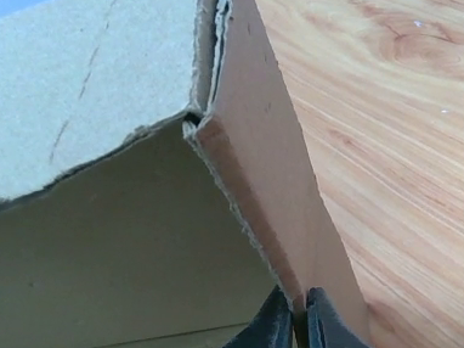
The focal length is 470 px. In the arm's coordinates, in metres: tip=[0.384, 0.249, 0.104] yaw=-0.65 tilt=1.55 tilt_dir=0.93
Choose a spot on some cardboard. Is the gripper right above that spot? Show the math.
Cardboard: pixel (90, 118)
Where the gripper would land: (283, 296)
Offset right in the image ≈ -0.013 m
Offset up in the image ≈ -0.010 m, after correcting for the viewing angle (in raw pixels, the point is above the landing spot)
Image right, in the arm's axes = (cos(yaw), sin(yaw)) = (cos(-0.65), sin(-0.65)) = (0.796, -0.605)
Image up, in the arm's axes = (-sin(yaw), cos(yaw)) = (0.605, 0.796)
Move = offset right × image right + offset up × image up = -0.013 × (0.796, -0.605) + (-0.010) × (0.605, 0.796) = (-0.016, 0.000) m
New position = tip + move = (0.384, 0.249) + (-0.016, 0.000) = (0.368, 0.249) m
Length of the move = √((-0.016)² + 0.000²) = 0.016 m
Lined up (within 0.02 m)? 0.016 < 0.02, so yes
